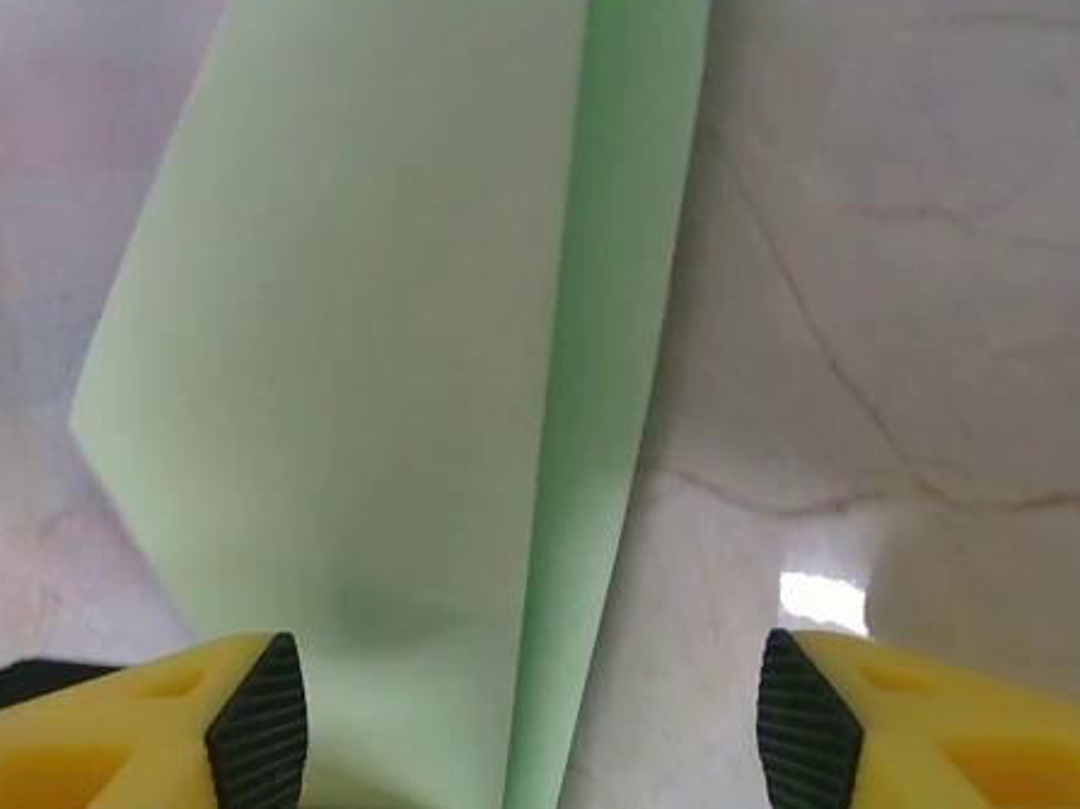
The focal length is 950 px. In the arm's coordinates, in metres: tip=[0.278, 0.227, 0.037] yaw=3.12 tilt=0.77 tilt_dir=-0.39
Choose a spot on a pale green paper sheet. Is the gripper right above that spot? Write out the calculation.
Pale green paper sheet: at (315, 397)
Where the gripper would land: (688, 578)
Error right in the image ≈ -0.034 m
Error up in the image ≈ 0.022 m
Image right, in the arm's axes = (cos(yaw), sin(yaw)) = (cos(3.12), sin(3.12)) = (-1.000, 0.022)
Image up, in the arm's axes = (-sin(yaw), cos(yaw)) = (-0.022, -1.000)
Move = error right · image right + error up · image up = -0.034 · (-1.000, 0.022) + 0.022 · (-0.022, -1.000) = (0.034, -0.023) m
Goal = tip + move = (0.278, 0.227) + (0.034, -0.023) = (0.312, 0.204) m
Distance to move = √(0.034² + (-0.023)²) = 0.041 m
Lined up (within 0.02 m)? 0.041 ≥ 0.02, so no
